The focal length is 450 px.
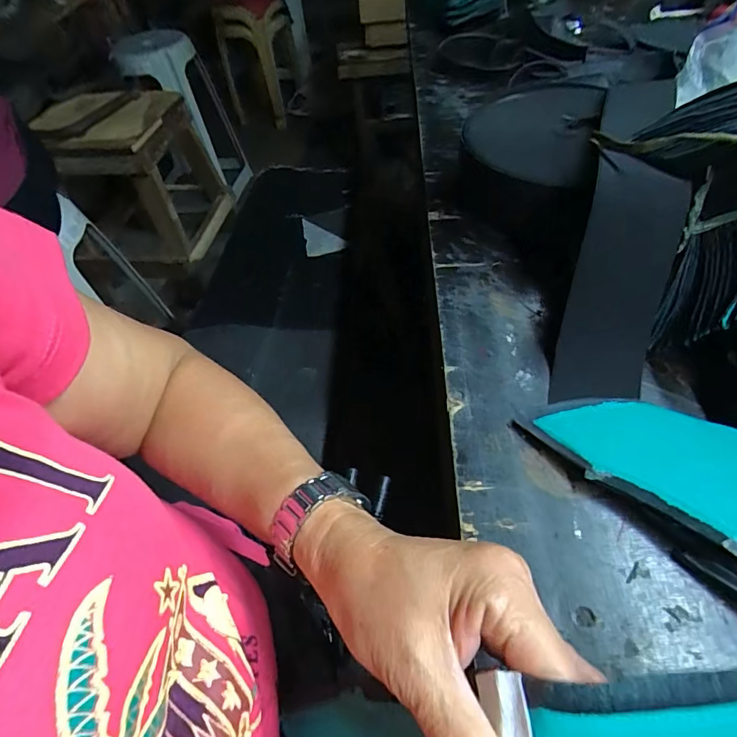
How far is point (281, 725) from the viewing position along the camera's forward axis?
0.808 ft

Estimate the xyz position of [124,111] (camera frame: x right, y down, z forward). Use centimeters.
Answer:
(-72.6, -76.5, 134.5)

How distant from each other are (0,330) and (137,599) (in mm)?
120

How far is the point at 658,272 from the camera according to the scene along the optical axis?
0.357m

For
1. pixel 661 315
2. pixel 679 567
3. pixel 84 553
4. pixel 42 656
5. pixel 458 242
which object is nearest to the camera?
pixel 42 656

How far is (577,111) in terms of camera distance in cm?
47.7

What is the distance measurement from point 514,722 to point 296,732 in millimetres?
143

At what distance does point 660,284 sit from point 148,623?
40.0 centimetres

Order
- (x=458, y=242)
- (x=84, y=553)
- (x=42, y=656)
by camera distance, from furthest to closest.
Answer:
(x=458, y=242), (x=84, y=553), (x=42, y=656)

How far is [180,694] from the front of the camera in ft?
0.633

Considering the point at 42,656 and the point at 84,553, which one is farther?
the point at 84,553

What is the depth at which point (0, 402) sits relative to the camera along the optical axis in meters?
0.167

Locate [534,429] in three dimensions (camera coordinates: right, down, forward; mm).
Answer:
(123, 45, 334)

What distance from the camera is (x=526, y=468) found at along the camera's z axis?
0.322m

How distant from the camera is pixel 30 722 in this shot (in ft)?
0.442

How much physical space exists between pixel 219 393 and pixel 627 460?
0.276 meters

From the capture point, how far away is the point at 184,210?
1.806 meters

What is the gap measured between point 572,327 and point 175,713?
36.3 centimetres

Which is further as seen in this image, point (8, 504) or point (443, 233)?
point (443, 233)

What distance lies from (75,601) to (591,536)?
28.2 cm

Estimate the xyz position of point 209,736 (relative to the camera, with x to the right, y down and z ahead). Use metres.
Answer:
(-0.066, 0.152, 0.187)

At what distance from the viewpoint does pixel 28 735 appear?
13.3cm

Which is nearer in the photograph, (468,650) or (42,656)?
(42,656)
